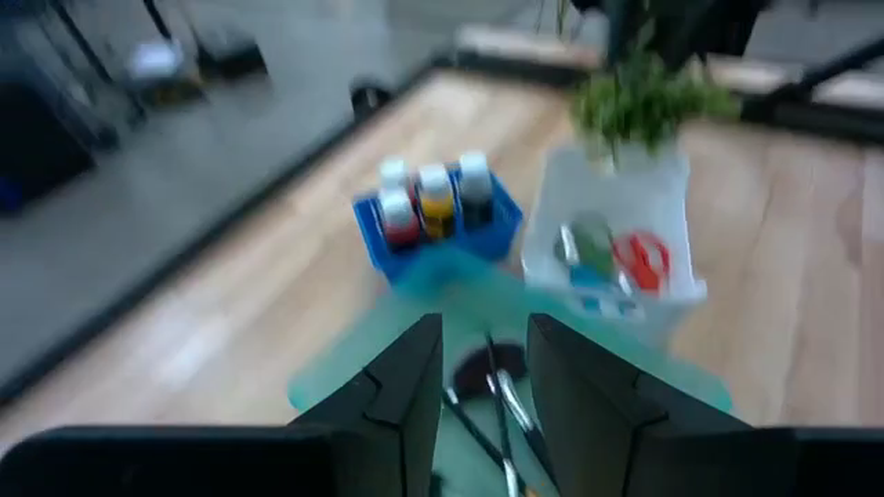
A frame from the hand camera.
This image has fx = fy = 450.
### Would pulling the red-handled scissors to the left bring it closer to the centre of the photo?
Yes.

### If you guide a person sharing the camera's view toward the red-handled scissors by clock directions, with 12 straight ahead, is it closer to 3 o'clock or 9 o'clock?
3 o'clock.

